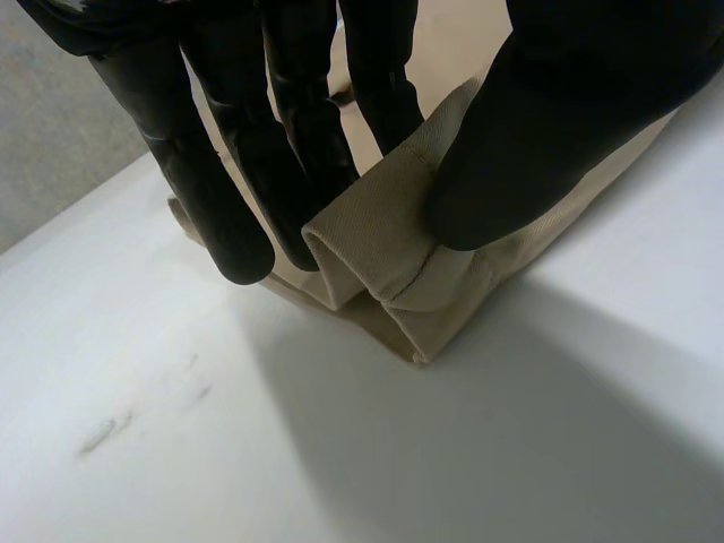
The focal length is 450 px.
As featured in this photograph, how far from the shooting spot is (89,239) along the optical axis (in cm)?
45.6

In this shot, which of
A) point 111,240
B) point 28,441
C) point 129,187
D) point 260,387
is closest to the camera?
point 260,387

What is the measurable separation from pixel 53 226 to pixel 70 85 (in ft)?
0.621

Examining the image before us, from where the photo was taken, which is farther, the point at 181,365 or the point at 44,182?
the point at 44,182

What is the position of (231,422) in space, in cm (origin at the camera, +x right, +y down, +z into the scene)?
(-4.6, 5.2, 15.6)

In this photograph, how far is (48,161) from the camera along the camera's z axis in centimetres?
60.4

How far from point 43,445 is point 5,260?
0.506 metres

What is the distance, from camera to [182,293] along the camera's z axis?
245 millimetres

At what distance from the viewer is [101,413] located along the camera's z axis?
7.75 inches

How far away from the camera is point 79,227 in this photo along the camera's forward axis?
515 millimetres

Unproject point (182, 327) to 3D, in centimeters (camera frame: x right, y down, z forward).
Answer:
(-8.9, 2.6, 21.7)

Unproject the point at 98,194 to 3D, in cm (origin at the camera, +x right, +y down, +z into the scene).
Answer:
(-35.8, -11.0, 59.7)

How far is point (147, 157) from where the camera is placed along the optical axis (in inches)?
24.43

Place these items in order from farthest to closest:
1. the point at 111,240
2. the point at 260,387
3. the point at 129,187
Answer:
the point at 129,187 > the point at 111,240 > the point at 260,387

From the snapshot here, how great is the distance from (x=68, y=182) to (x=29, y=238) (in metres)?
0.092

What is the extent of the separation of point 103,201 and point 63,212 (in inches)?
4.48

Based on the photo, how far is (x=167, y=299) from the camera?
0.249m

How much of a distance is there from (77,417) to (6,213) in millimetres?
561

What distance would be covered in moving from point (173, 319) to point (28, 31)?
0.554 metres

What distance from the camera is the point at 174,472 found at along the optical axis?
5.97 inches

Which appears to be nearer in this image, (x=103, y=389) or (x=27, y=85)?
(x=103, y=389)

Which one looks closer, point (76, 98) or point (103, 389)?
point (103, 389)

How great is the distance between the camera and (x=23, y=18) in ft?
1.771
